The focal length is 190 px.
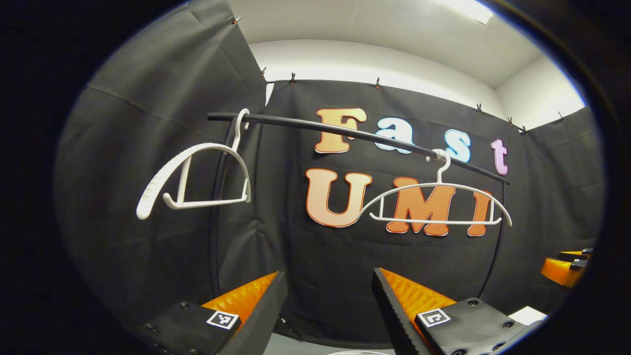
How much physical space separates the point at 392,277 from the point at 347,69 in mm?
1484

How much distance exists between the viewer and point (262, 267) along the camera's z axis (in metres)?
0.888

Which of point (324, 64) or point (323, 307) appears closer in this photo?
point (323, 307)

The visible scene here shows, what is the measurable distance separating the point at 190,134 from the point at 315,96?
0.809 meters

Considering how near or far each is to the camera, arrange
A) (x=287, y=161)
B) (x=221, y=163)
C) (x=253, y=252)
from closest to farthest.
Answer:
(x=221, y=163) < (x=253, y=252) < (x=287, y=161)

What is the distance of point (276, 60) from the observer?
127.2 centimetres

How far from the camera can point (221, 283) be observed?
675 mm

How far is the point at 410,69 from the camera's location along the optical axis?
3.774ft

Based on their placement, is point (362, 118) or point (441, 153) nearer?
point (441, 153)

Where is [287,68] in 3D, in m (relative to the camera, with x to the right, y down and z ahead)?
(-0.235, -0.985, 1.208)

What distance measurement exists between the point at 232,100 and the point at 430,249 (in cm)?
127.1

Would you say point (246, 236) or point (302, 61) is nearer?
point (246, 236)

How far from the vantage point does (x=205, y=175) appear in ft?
2.073

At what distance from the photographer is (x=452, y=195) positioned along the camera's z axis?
2.443 ft

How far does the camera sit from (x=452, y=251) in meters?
0.674

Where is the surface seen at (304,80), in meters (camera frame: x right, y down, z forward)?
(-0.089, -0.770, 1.117)

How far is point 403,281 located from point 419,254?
85.2 centimetres

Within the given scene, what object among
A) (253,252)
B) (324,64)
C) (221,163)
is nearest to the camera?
(221,163)

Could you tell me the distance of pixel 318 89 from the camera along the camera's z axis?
108.8cm

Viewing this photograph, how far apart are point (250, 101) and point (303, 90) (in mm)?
382

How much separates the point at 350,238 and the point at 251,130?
2.766 ft

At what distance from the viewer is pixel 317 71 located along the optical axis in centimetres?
115.1

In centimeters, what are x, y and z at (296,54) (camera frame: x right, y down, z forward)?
(-19.1, -123.2, 126.9)
